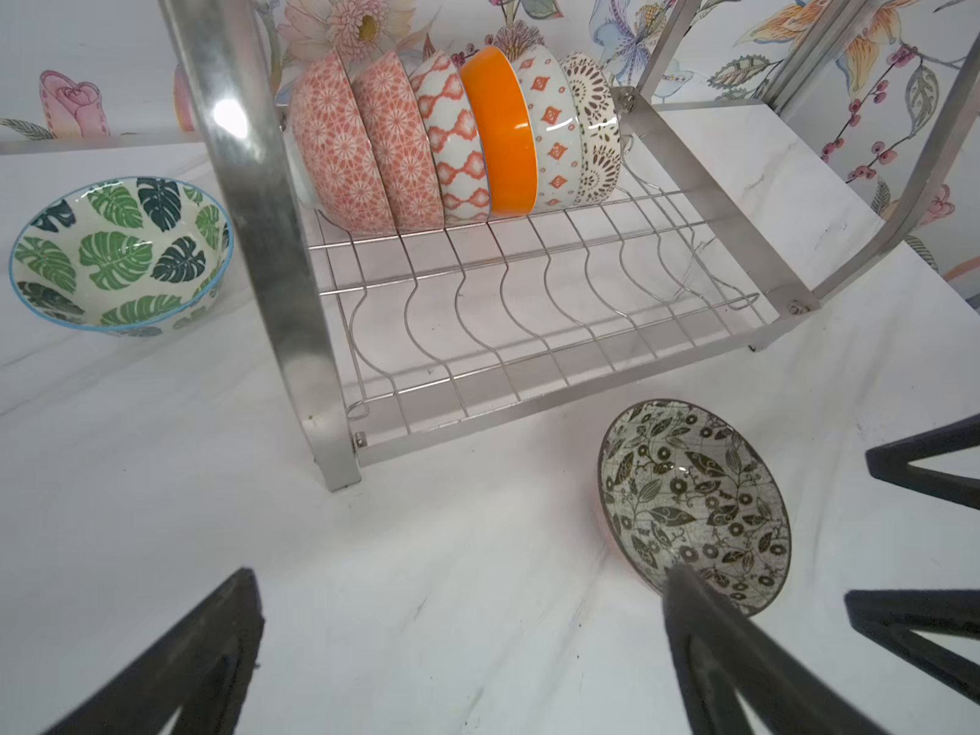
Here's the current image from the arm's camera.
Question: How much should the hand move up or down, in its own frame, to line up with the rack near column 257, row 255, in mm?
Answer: The gripper should go 56 mm up.

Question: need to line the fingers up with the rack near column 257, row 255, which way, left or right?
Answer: For the rack near column 257, row 255, it's left.

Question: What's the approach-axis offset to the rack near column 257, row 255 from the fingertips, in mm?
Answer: Around 67 mm forward.

